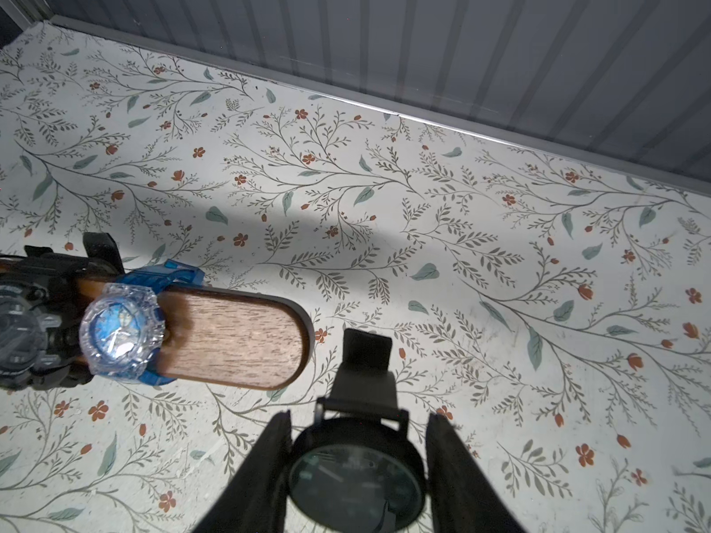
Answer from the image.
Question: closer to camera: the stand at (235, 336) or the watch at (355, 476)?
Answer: The watch.

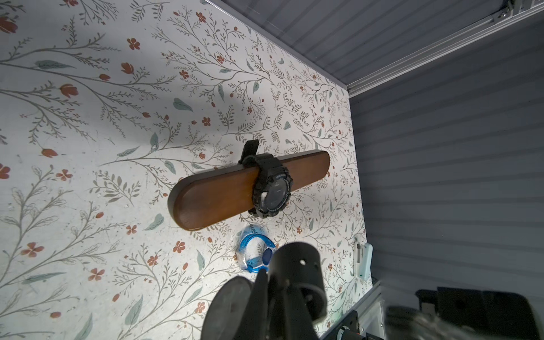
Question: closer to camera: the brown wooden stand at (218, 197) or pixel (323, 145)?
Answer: The brown wooden stand at (218, 197).

